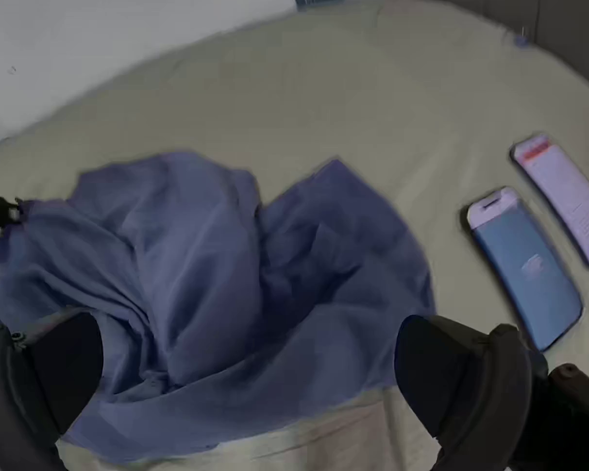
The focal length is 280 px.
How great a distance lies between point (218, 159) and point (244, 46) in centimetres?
45.6

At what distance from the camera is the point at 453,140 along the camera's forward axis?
270mm

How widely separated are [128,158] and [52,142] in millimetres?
476

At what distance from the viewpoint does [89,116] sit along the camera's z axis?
57.0cm

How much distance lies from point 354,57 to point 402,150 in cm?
25.4

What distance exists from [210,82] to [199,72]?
3.77 inches

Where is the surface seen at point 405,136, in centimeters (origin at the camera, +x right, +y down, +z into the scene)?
(12.9, -10.6, 28.7)

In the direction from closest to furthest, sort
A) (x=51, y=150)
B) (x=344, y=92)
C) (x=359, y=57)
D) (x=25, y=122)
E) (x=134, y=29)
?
(x=344, y=92)
(x=359, y=57)
(x=51, y=150)
(x=134, y=29)
(x=25, y=122)

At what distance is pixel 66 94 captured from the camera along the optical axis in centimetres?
75.9

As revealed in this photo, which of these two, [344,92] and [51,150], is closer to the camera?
[344,92]

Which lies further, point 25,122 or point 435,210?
point 25,122

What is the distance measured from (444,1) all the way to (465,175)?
2.061 feet

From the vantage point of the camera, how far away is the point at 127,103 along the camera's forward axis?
53.4cm

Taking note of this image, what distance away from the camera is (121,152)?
15.71 inches

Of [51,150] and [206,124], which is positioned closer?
[206,124]

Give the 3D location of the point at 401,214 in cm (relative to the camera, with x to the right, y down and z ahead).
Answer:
(9.8, -1.6, 24.1)

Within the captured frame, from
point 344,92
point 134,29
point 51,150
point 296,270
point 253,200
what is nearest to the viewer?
point 296,270

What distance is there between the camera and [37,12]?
0.447m

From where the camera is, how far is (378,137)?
294 millimetres

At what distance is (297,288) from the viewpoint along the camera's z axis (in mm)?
212

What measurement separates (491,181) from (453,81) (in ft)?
0.608

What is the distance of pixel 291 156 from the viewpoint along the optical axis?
0.306m

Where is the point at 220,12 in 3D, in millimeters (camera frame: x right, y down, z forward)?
(-235, -759, 706)
